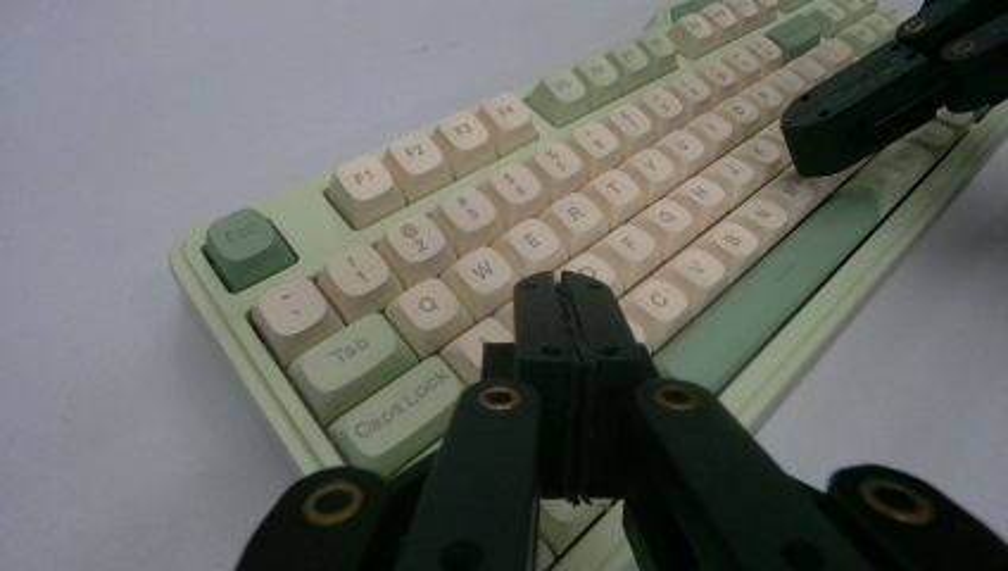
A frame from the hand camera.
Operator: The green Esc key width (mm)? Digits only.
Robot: 19
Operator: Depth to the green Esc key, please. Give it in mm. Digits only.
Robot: 135
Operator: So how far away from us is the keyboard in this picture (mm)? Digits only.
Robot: 174
